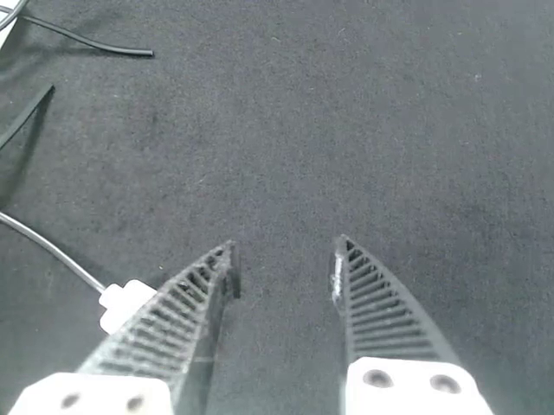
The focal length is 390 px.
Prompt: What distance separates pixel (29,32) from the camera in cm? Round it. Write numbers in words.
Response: Twenty-five centimetres.

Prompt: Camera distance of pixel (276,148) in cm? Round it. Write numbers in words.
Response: Twenty-five centimetres.

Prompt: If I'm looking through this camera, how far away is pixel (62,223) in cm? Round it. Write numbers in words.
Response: Twenty-two centimetres.

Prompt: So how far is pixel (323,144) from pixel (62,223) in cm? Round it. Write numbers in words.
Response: Sixteen centimetres.

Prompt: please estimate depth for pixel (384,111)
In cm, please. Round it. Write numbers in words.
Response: Twenty-six centimetres.

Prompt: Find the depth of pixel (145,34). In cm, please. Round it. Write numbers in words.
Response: Twenty-six centimetres.

